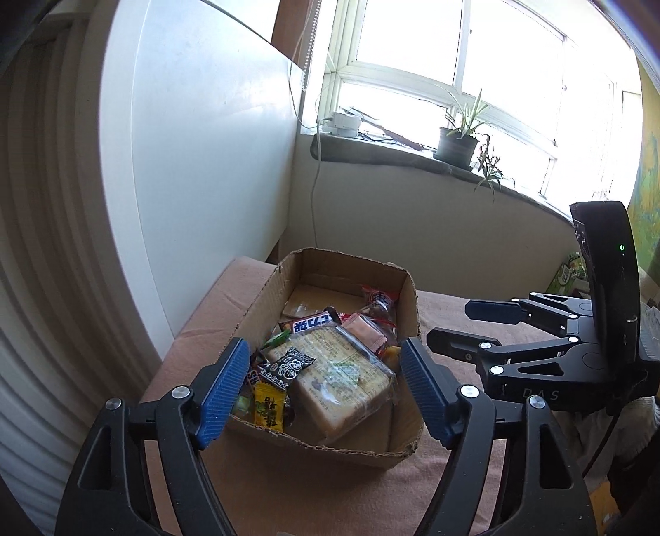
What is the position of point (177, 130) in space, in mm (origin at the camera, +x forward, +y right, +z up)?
(192, -148, 143)

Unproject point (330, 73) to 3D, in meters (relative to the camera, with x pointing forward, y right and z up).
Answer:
(1.077, 0.028, 1.104)

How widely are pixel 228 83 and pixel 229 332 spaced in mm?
326

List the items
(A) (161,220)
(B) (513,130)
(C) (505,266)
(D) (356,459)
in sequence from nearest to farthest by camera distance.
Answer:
(D) (356,459)
(A) (161,220)
(C) (505,266)
(B) (513,130)

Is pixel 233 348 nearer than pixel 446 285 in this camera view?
Yes

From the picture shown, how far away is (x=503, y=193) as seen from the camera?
2.194 feet

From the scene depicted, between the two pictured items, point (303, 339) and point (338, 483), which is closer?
point (338, 483)

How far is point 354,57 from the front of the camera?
103.1 cm

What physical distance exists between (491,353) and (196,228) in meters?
0.32

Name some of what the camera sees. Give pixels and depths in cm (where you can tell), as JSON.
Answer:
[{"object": "yellow candy", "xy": [268, 407], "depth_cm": 18.5}, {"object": "black-and-white candy", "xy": [288, 366], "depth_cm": 20.9}, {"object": "windowsill", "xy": [391, 152], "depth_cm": 67.1}, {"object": "potted plant", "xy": [457, 142], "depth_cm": 64.2}, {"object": "clear-wrapped bread block", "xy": [338, 370]}, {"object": "open cardboard box", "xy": [354, 451], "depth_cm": 14.0}]

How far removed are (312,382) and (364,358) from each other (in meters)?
0.06

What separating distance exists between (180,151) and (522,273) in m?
1.14

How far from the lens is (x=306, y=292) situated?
1.211 ft

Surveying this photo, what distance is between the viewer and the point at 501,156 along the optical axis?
1.22 meters

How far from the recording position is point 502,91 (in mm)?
994

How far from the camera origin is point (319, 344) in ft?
0.81

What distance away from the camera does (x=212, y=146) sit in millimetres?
272

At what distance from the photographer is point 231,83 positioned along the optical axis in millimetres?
254
